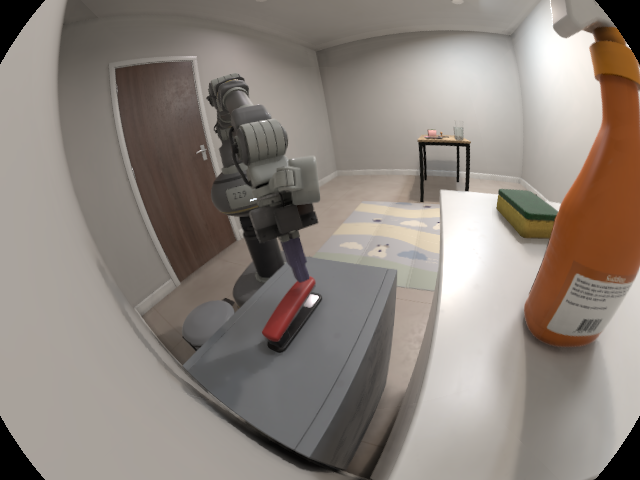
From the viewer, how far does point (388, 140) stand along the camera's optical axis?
136.44 inches

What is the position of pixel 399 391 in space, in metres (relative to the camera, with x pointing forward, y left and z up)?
(0.710, -0.325, -0.619)

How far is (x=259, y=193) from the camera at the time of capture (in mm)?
305

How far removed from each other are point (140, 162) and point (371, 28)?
140.59 inches

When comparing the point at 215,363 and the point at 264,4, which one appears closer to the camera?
the point at 215,363

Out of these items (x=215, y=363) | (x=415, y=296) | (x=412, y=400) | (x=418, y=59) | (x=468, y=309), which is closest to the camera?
(x=468, y=309)

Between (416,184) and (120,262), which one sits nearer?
(120,262)

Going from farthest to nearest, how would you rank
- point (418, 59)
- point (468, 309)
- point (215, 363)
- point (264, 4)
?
point (418, 59) → point (264, 4) → point (215, 363) → point (468, 309)

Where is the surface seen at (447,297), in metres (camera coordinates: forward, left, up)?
(0.145, -0.097, -0.044)

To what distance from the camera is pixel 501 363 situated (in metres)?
0.09

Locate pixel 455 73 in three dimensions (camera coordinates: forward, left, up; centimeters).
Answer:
(229.9, -214.3, 263.3)

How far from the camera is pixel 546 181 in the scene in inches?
66.07

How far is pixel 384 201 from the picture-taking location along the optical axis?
258.8 centimetres

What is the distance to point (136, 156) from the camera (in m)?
1.21

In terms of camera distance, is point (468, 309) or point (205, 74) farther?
point (205, 74)

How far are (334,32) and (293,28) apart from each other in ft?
2.33

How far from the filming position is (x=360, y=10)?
1.66 meters

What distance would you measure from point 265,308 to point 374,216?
1963 mm

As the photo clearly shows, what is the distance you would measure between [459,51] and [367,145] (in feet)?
8.08

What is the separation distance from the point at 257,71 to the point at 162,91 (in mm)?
1329

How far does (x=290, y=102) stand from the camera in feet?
9.03

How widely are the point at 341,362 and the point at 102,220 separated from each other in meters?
1.80

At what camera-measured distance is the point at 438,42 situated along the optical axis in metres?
2.12
